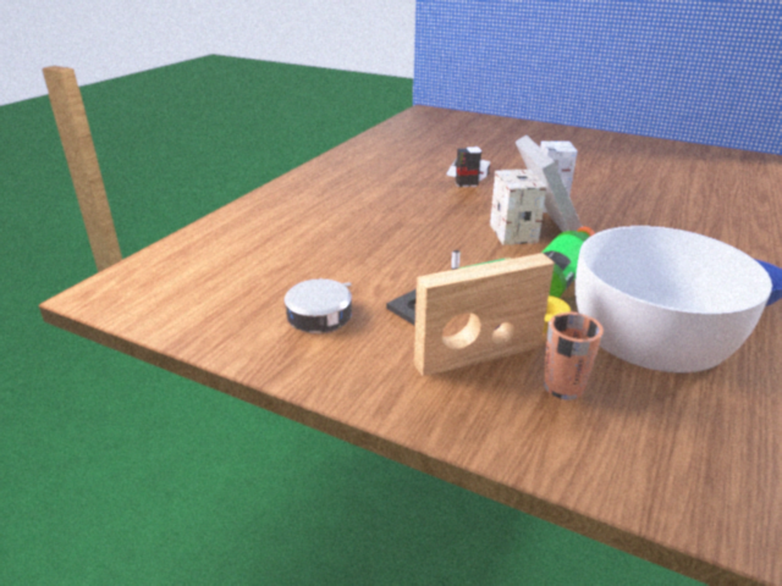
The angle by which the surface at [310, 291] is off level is 0°.
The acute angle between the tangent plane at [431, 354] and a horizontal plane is 90°.
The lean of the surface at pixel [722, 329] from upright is 2°.
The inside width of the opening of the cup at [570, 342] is 2 inches.
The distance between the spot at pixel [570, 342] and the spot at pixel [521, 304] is 4 inches.
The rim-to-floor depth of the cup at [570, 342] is 3 inches.
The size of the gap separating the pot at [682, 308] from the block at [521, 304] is 2 inches.
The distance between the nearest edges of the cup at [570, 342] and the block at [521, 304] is 2 inches.
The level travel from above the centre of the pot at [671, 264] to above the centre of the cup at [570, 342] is 7 inches.
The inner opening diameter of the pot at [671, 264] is 8 inches.
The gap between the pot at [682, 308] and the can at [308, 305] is 11 inches.
